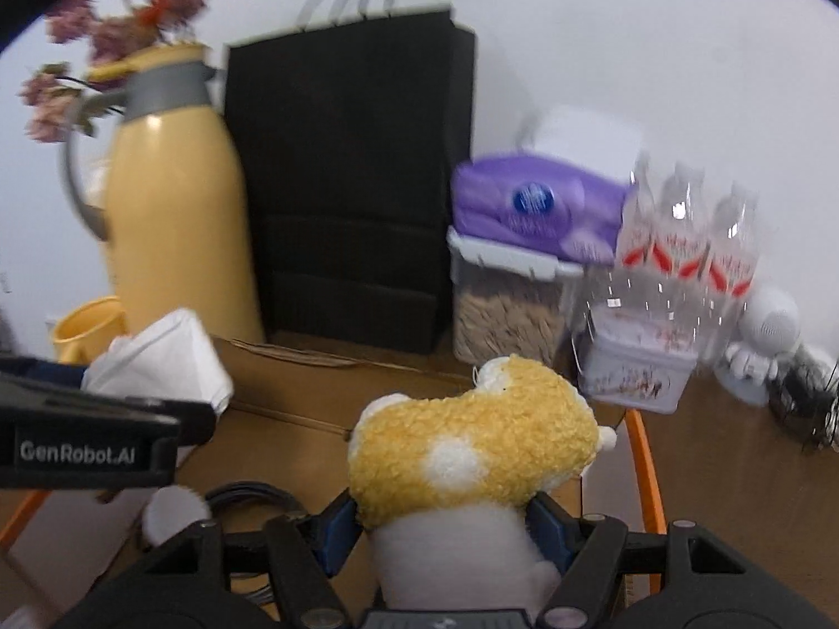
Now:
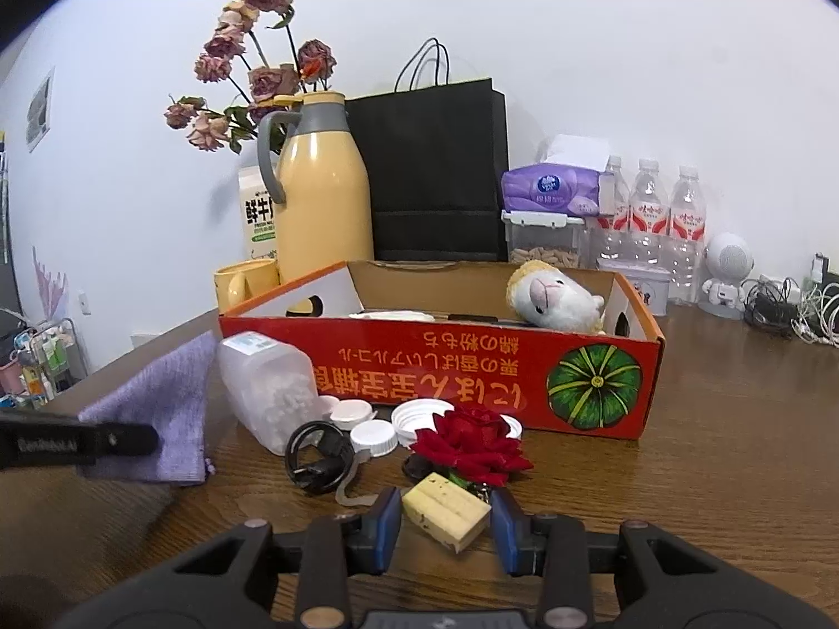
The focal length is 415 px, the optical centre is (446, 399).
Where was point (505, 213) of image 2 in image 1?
[454, 236]
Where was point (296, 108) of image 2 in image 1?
[127, 81]
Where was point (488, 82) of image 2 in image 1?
[446, 15]
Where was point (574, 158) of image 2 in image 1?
[581, 153]
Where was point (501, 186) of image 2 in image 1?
[453, 189]
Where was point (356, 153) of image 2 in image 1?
[222, 138]
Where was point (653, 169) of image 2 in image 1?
[694, 181]
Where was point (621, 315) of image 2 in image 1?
hidden
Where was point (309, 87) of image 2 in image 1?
[176, 36]
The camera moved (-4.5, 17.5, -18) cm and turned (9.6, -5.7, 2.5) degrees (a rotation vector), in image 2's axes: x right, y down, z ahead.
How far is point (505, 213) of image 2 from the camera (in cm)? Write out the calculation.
Same point in image 1: (454, 236)
Lens distortion: too large to triangulate
Depth by eye ~ 53.0 cm
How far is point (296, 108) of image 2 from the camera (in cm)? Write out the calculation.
Same point in image 1: (127, 81)
Lens distortion: too large to triangulate
Depth by eye ~ 42.5 cm
